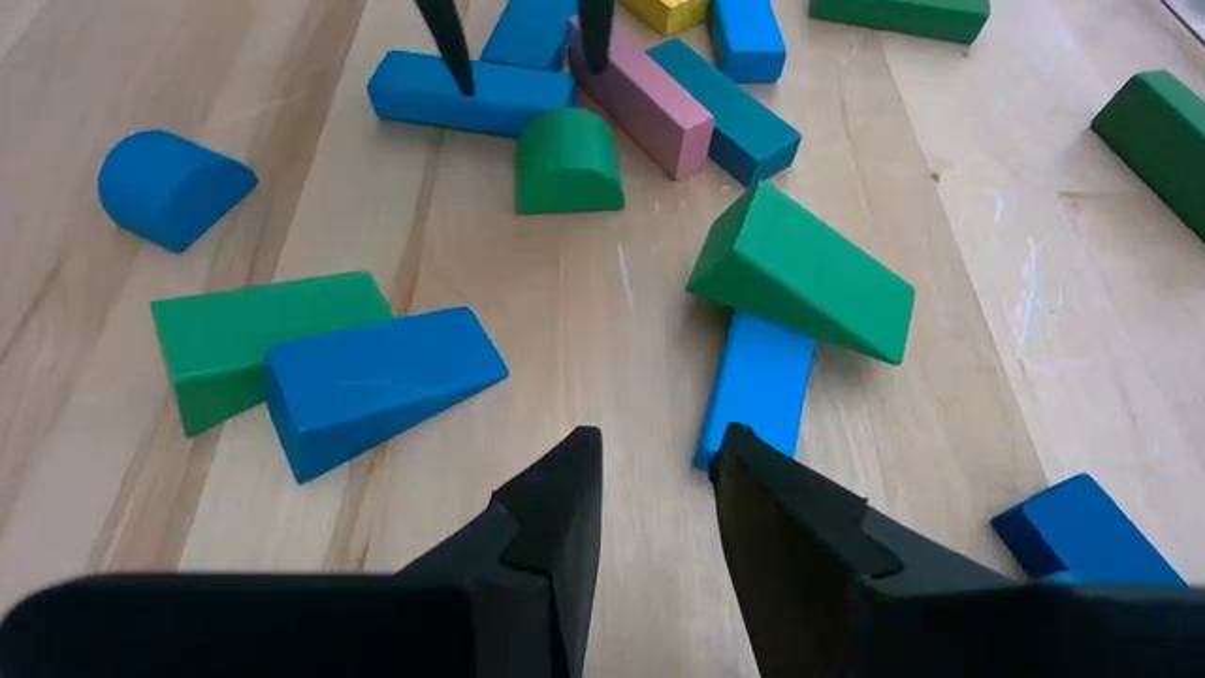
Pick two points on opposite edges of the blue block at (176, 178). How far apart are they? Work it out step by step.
Actual size ≈ 3.4 cm
Opposite edges: (149, 238), (193, 144)
Size in pixels = √((193 − 149)² + (238 − 144)²) = 104 px
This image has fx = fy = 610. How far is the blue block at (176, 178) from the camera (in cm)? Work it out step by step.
Distance = focal length × actual size ÷ size in pixels = 610 × 3.4 ÷ 104 = 19.9 cm
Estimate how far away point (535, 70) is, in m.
0.231
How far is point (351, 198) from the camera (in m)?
0.218
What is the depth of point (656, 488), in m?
0.167
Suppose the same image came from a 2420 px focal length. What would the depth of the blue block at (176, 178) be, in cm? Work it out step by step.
Distance = focal length × actual size ÷ size in pixels = 2420 × 3.4 ÷ 104 = 79.1 cm
